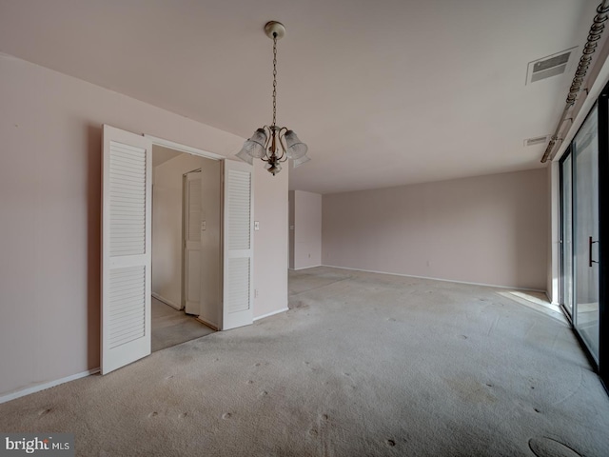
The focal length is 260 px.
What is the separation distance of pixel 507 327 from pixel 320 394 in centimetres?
286

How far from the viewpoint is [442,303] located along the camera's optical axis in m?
4.42

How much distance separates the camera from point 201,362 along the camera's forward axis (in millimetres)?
2459

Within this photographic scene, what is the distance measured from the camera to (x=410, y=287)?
563cm

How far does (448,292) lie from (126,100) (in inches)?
232

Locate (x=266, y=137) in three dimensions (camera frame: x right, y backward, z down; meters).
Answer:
(-0.27, -1.85, -0.66)

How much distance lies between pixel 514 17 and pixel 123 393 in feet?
12.0

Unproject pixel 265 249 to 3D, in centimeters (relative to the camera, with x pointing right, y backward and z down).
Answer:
(-58, -374, 31)

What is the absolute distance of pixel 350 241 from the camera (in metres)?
8.05

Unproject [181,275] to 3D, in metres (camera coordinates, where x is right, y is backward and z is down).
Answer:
(-1.97, -4.09, 0.75)

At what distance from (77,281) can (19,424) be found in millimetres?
983

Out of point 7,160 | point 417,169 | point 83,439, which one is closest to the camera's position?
point 83,439

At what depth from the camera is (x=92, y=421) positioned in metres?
1.68

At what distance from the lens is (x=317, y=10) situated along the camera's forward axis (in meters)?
1.45

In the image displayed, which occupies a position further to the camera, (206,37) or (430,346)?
(430,346)

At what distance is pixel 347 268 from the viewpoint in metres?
8.11

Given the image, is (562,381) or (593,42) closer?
(593,42)

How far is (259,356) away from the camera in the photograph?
8.43ft

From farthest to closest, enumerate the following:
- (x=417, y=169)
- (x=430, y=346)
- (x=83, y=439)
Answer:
1. (x=417, y=169)
2. (x=430, y=346)
3. (x=83, y=439)

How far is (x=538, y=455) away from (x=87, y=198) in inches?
145

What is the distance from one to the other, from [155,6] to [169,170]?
11.0 ft

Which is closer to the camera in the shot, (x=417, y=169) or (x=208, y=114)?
(x=208, y=114)

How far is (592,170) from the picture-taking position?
256 centimetres
